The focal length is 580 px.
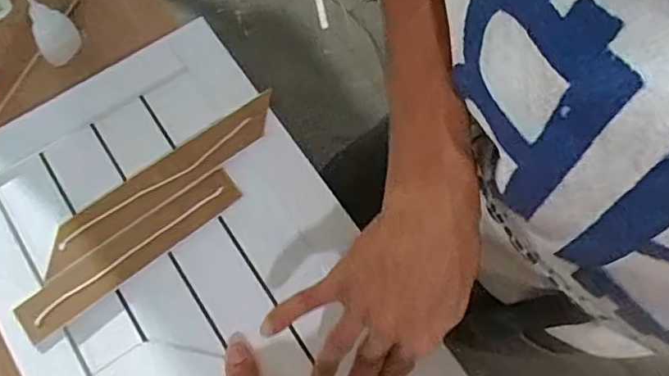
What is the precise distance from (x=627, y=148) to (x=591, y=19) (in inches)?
1.87

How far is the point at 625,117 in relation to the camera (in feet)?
0.664

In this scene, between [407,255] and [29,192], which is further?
[29,192]

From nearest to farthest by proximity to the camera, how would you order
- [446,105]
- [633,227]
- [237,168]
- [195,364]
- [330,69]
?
[633,227], [446,105], [195,364], [237,168], [330,69]

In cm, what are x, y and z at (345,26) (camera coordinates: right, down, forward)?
(3.1, -46.9, 168.6)

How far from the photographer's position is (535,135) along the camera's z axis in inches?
9.73

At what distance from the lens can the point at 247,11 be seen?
1.687m

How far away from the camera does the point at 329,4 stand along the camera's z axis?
1.717m

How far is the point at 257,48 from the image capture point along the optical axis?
5.366 feet

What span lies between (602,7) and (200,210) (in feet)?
1.168

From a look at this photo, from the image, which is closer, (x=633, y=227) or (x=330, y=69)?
(x=633, y=227)

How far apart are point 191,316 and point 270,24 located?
4.418 ft

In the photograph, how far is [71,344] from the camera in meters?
0.440

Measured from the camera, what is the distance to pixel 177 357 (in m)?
0.444

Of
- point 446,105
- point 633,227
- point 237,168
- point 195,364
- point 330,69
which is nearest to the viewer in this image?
point 633,227

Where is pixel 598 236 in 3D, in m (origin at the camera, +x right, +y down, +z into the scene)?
(0.116, 0.021, 0.263)

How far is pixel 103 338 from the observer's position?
444mm

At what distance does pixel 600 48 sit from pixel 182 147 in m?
0.365

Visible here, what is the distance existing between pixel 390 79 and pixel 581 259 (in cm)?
15.2

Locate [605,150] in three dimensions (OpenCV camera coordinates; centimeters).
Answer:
(9.9, -1.4, 21.8)

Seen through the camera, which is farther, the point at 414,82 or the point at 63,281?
the point at 63,281

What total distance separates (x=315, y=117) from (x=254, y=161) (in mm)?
1083

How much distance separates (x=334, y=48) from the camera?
1654mm
